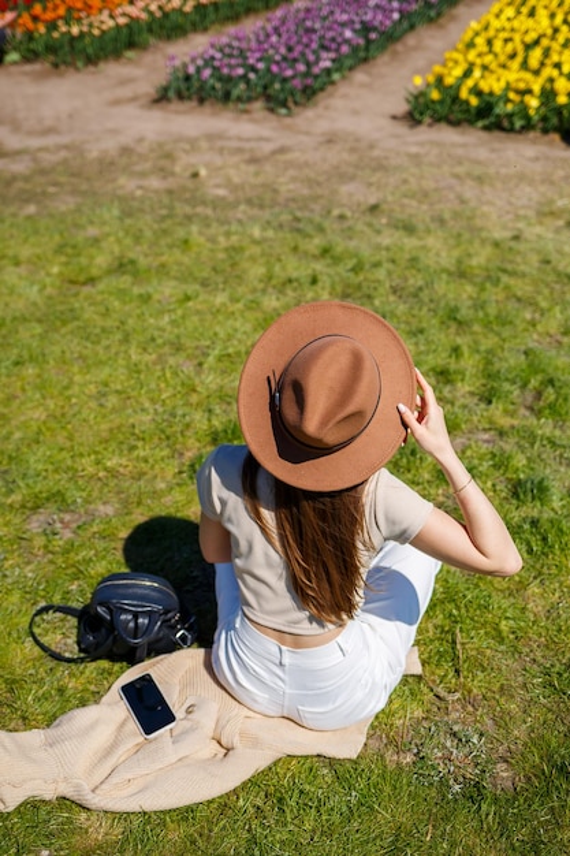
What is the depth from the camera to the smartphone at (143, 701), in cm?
291.6
